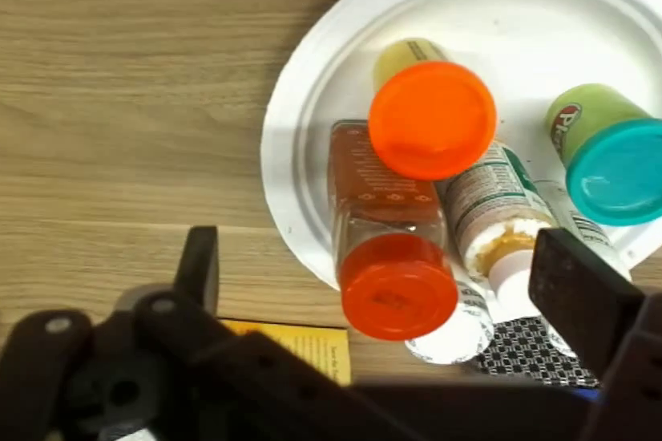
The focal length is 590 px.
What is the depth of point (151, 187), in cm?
33.3
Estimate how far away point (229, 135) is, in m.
0.312
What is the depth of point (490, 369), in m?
0.324
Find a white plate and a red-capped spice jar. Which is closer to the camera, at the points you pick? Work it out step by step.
White plate: pixel (550, 7), depth ≈ 26.3 cm
Red-capped spice jar: pixel (397, 281), depth ≈ 21.6 cm
Comparison: 21.6 < 26.3
Answer: red-capped spice jar
